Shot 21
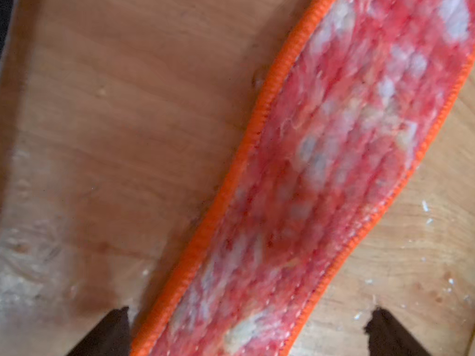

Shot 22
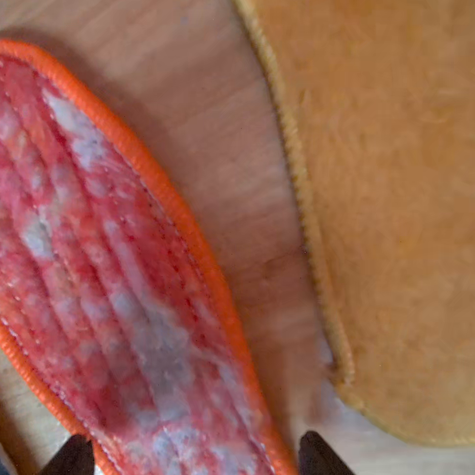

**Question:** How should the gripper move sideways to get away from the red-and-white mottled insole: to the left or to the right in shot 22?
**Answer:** Right.

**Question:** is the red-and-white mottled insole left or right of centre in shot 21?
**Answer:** Right.

